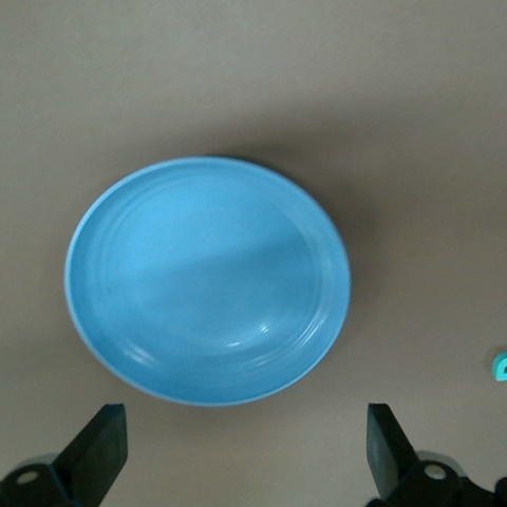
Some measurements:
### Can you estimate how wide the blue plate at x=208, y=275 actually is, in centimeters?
Approximately 19.4 cm.

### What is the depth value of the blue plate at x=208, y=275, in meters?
I'd say 0.302 m.

